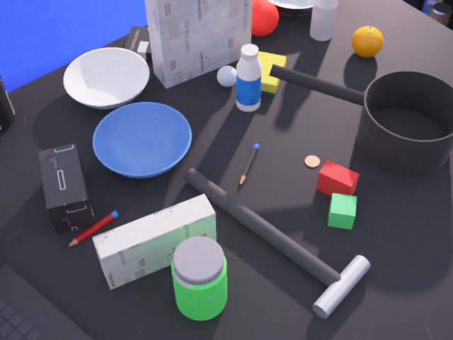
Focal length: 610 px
true distance the bottle at pixel <248, 79> to the coin at pixel <312, 161> (cm):
18
the point at <27, 133> z distance from camera (cm):
113
d_depth(the bottle at pixel <248, 79>, the box at pixel <152, 240>) (cm):
22
lens-to-pencil at pixel <249, 163> distance (cm):
107
the coin at pixel <312, 161> z distance from camera (cm):
108
depth reading for the point at <100, 50> (cm):
121
